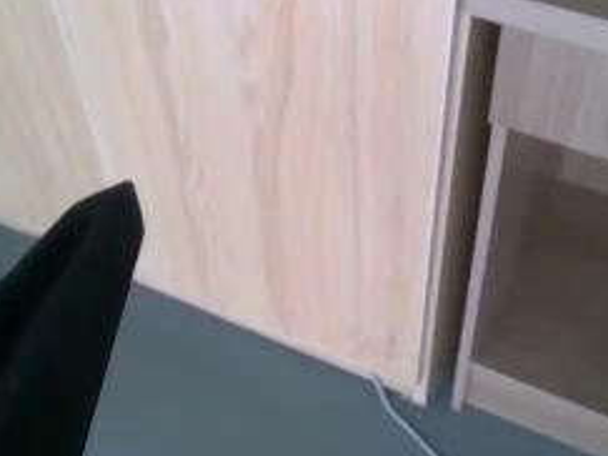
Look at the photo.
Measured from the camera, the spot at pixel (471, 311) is 87 cm away.
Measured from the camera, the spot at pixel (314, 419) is 104 cm away.
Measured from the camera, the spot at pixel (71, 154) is 98 cm away.
